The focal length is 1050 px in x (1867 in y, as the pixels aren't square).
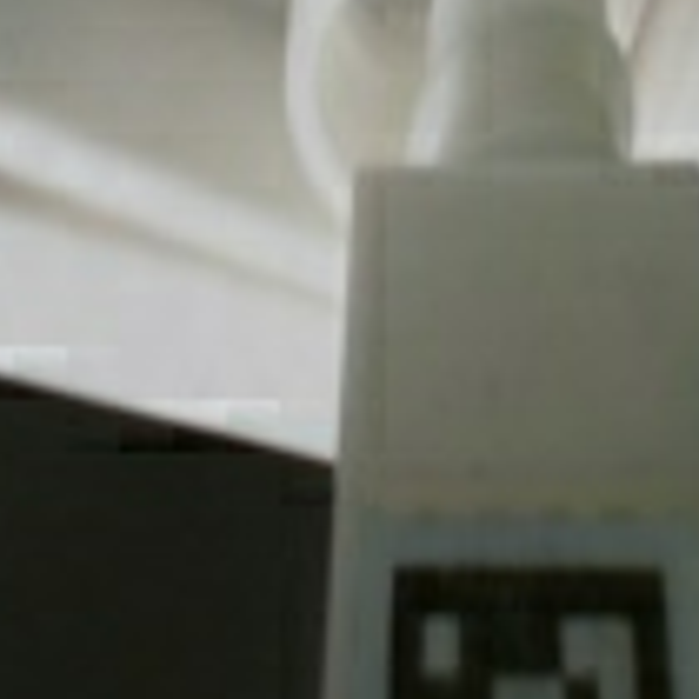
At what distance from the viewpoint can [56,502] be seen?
22.4 centimetres

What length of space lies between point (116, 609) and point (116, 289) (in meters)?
0.092

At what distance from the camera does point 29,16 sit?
0.149m

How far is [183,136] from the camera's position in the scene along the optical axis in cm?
14.8

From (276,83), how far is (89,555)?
101 millimetres

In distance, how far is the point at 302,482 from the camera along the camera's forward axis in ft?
0.717

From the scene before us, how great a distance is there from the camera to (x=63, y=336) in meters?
0.161

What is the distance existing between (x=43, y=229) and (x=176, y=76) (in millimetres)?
22

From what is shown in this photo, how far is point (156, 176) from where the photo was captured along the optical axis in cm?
14.6

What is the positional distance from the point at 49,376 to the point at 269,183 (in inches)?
1.58

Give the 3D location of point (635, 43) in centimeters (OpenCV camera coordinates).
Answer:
(3.7, -2.2, 13.3)

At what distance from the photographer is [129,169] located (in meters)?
0.146

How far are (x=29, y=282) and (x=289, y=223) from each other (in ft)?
0.125

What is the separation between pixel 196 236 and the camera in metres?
0.151

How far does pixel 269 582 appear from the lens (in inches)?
9.22

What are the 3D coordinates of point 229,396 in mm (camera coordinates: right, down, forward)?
(-18, 4, 164)

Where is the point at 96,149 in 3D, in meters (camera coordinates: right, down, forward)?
(-0.034, -0.015, 0.145)
